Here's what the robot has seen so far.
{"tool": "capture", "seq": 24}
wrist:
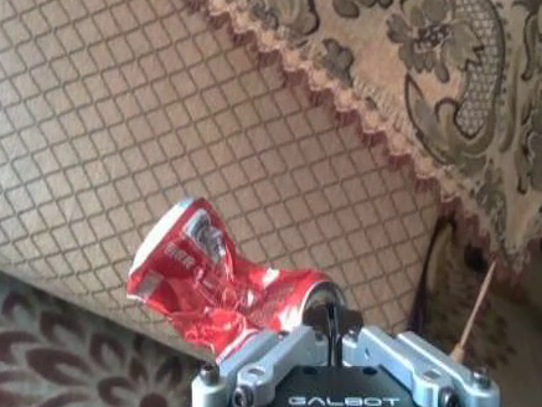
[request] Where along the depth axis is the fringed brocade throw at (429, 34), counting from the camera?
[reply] 0.298 m.
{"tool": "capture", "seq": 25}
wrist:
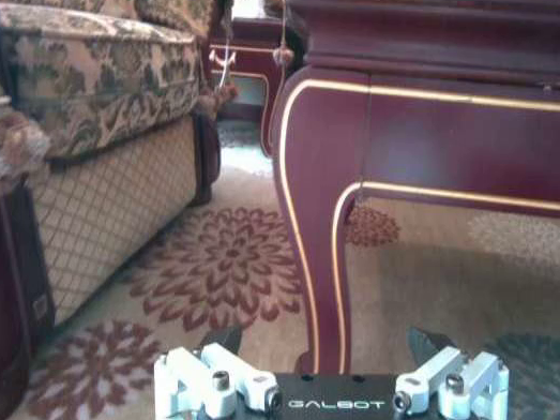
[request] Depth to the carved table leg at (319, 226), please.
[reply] Close to 0.472 m.
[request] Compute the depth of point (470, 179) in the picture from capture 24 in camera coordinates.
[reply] Looks like 0.307 m.
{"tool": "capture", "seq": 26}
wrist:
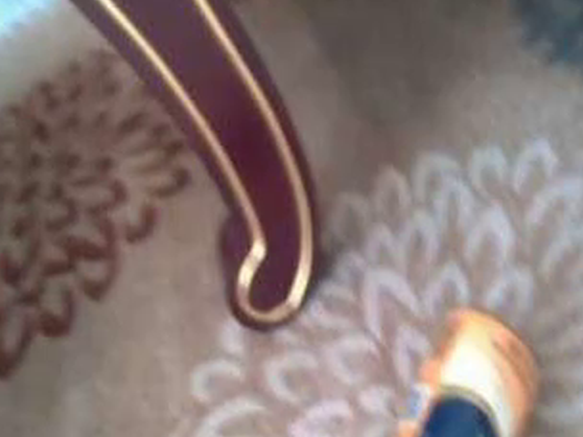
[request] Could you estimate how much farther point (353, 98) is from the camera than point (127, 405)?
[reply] About 0.150 m further away.
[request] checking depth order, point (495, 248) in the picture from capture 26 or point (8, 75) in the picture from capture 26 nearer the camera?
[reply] It looks like point (495, 248) in the picture from capture 26 is nearer.
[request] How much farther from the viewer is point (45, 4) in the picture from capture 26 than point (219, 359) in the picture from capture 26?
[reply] Looks like 0.862 m.
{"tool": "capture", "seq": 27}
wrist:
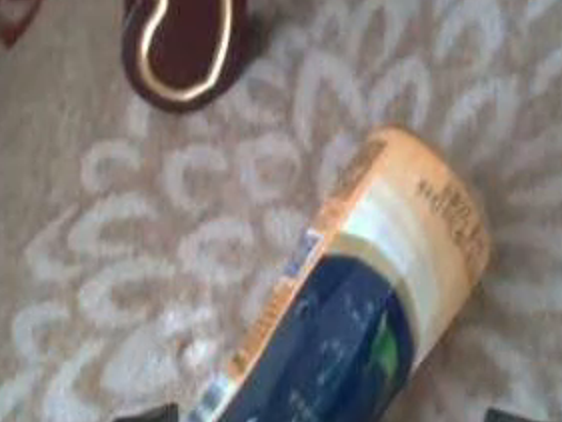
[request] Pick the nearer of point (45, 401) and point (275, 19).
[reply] Pretty sure it's point (45, 401).
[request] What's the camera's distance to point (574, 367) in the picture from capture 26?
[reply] 0.376 m.
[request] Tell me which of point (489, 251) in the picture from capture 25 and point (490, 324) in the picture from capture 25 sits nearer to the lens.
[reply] Point (490, 324) in the picture from capture 25 sits closer.
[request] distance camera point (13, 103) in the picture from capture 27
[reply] Roughly 0.510 m.
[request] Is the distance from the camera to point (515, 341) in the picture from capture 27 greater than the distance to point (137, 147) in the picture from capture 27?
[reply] No
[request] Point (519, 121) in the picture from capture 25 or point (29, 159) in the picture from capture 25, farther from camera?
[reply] My answer is point (29, 159) in the picture from capture 25.
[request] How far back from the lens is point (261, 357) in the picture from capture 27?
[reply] Somewhere near 0.237 m.
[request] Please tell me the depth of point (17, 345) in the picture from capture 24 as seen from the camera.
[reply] 0.598 m from the camera.
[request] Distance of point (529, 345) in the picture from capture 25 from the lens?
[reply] I'd estimate 0.698 m.
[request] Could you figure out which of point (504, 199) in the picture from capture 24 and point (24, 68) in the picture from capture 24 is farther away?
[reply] The more distant is point (24, 68) in the picture from capture 24.
